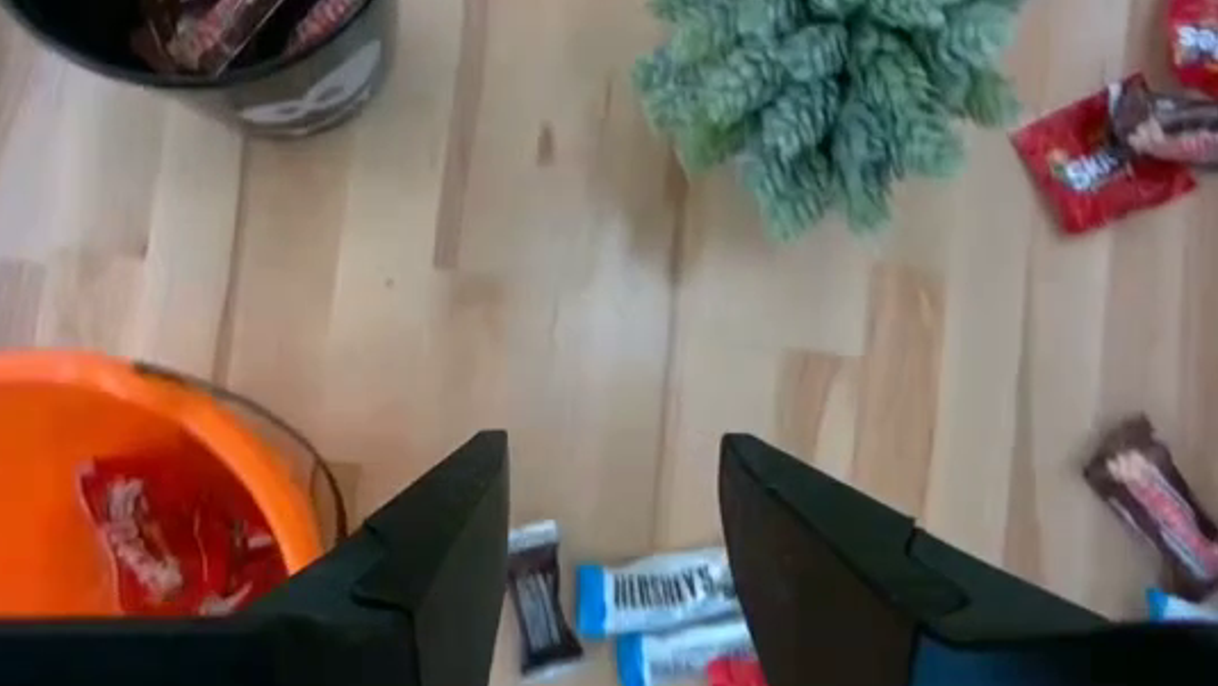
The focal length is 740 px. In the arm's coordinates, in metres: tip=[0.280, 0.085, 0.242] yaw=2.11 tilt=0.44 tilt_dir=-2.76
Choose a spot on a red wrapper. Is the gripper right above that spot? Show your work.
Red wrapper: at (1103, 181)
Spot straight below the gripper: (537, 418)
Offset right in the picture: about 0.295 m
Offset up in the picture: about 0.121 m
Picture right, in the arm's axes = (cos(yaw), sin(yaw)) = (cos(2.11), sin(2.11)) = (-0.513, 0.858)
Picture up, in the arm's axes = (-sin(yaw), cos(yaw)) = (-0.858, -0.513)
Move = offset right * picture right + offset up * picture up = 0.295 * (-0.513, 0.858) + 0.121 * (-0.858, -0.513) = (-0.255, 0.191) m
Goal = tip + move = (0.280, 0.085) + (-0.255, 0.191) = (0.025, 0.276) m
Length of the move = sqrt((-0.255)^2 + 0.191^2) = 0.319 m
Lined up (within 0.02 m)? 0.319 >= 0.02, so no
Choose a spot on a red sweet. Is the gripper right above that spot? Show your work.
Red sweet: at (738, 668)
Spot straight below the gripper: (537, 418)
Offset right in the picture: about 0.094 m
Offset up in the picture: about -0.117 m
Picture right, in the arm's axes = (cos(yaw), sin(yaw)) = (cos(2.11), sin(2.11)) = (-0.513, 0.858)
Picture up, in the arm's axes = (-sin(yaw), cos(yaw)) = (-0.858, -0.513)
Move = offset right * picture right + offset up * picture up = 0.094 * (-0.513, 0.858) + (-0.117) * (-0.858, -0.513) = (0.052, 0.141) m
Goal = tip + move = (0.280, 0.085) + (0.052, 0.141) = (0.332, 0.226) m
Length of the move = sqrt(0.052^2 + 0.141^2) = 0.150 m
Lined up (within 0.02 m)? 0.150 >= 0.02, so no
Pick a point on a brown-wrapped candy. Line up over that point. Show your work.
Brown-wrapped candy: at (1210, 554)
Spot straight below the gripper: (537, 418)
Offset right in the picture: about 0.332 m
Offset up in the picture: about -0.070 m
Picture right, in the arm's axes = (cos(yaw), sin(yaw)) = (cos(2.11), sin(2.11)) = (-0.513, 0.858)
Picture up, in the arm's axes = (-sin(yaw), cos(yaw)) = (-0.858, -0.513)
Move = offset right * picture right + offset up * picture up = 0.332 * (-0.513, 0.858) + (-0.070) * (-0.858, -0.513) = (-0.110, 0.321) m
Goal = tip + move = (0.280, 0.085) + (-0.110, 0.321) = (0.170, 0.406) m
Length of the move = sqrt((-0.110)^2 + 0.321^2) = 0.339 m
Lined up already (within 0.02 m)? 0.339 >= 0.02, so no
